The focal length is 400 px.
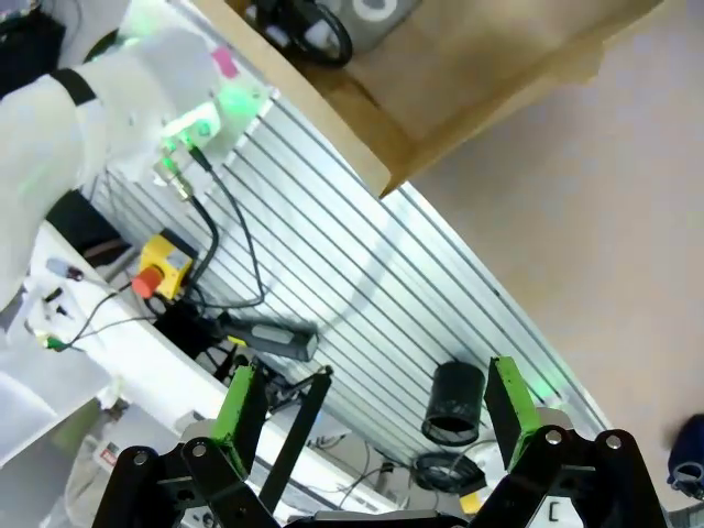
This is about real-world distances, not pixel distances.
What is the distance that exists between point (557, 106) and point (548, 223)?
0.284 ft

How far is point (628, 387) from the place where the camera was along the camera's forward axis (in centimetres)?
32.4

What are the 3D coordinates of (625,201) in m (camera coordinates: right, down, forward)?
(0.192, -0.050, 0.233)

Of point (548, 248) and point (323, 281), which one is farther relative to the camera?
point (323, 281)

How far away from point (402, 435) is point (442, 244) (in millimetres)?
425

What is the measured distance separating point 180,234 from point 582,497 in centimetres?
61.6

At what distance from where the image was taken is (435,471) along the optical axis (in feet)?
2.47

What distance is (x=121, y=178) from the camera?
22.21 inches

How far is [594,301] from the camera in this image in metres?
0.29

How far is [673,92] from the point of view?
17.7 cm

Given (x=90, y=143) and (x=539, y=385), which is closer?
(x=90, y=143)

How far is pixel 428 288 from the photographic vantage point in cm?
51.6

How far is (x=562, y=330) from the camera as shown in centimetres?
31.5

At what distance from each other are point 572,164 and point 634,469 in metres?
0.22

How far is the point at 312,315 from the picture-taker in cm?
60.7

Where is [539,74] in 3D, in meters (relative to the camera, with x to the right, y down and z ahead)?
(0.090, -0.095, 0.160)

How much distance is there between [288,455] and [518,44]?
17.35 inches

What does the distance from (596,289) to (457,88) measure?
0.623 feet

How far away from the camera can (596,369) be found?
1.065 feet

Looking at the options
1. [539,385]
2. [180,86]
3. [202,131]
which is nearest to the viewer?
[180,86]

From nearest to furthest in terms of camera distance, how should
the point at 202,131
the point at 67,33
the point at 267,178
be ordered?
the point at 202,131 < the point at 267,178 < the point at 67,33

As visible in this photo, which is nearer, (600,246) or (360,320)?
(600,246)

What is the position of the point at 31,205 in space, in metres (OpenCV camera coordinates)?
(-0.248, -0.053, 0.238)
